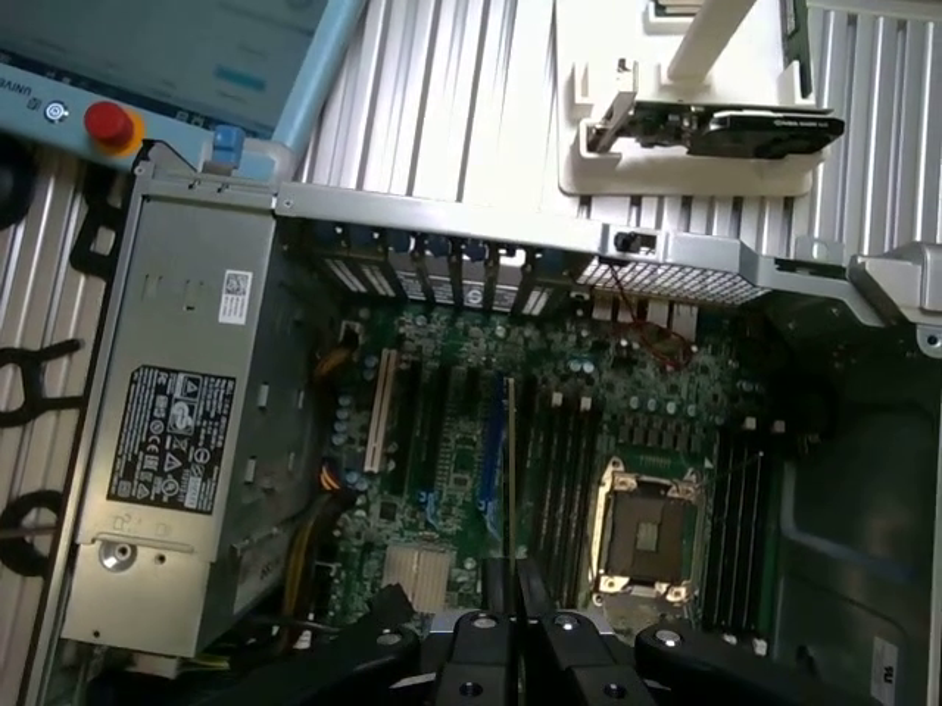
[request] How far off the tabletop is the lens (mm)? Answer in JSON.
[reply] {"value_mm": 419}
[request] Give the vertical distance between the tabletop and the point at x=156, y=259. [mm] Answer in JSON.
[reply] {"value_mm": 157}
